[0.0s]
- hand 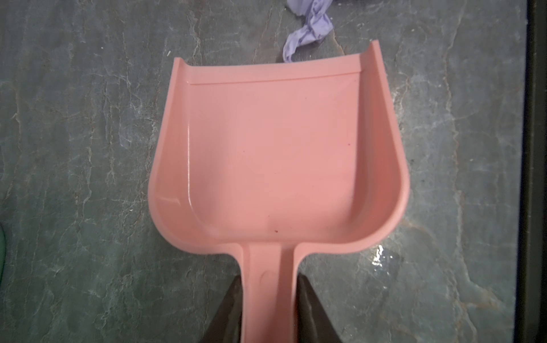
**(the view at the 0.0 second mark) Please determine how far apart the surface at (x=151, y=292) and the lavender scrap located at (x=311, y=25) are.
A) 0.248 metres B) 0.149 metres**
A)

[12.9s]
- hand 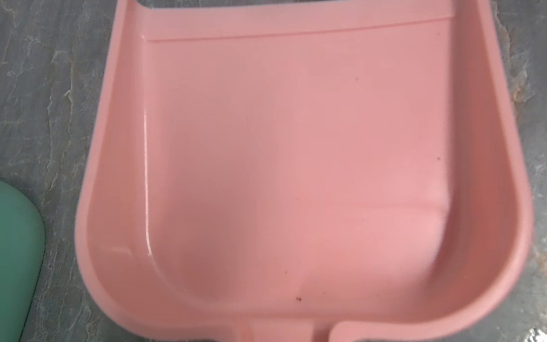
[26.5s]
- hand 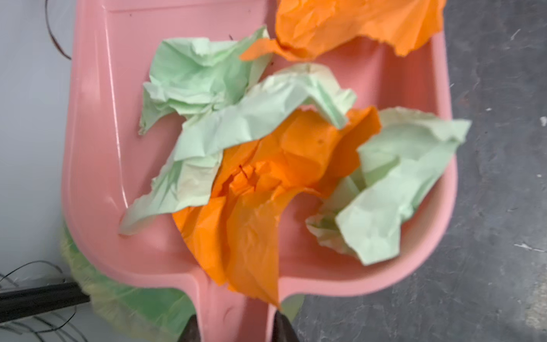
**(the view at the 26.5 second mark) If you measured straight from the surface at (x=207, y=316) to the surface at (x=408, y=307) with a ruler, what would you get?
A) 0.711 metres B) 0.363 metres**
B)

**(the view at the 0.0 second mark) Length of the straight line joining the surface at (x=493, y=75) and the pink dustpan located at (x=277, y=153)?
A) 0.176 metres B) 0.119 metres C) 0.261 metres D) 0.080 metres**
A)

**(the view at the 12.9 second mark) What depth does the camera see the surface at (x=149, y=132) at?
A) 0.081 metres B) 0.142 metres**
B)

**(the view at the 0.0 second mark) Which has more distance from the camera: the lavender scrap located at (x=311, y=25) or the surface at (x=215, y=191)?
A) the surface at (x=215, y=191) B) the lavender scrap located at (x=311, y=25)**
B)

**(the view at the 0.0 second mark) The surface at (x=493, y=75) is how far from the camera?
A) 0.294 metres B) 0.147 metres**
B)

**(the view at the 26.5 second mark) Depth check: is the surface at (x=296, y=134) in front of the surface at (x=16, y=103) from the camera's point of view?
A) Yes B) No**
A)

